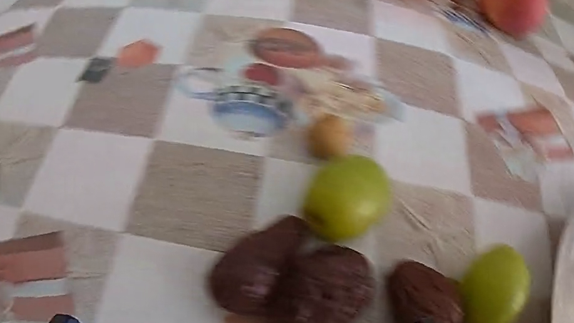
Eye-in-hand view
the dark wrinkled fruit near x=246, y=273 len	46 millimetres
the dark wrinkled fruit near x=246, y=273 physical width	23 millimetres
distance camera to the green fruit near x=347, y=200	165 millimetres
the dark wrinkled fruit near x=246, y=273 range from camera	153 millimetres
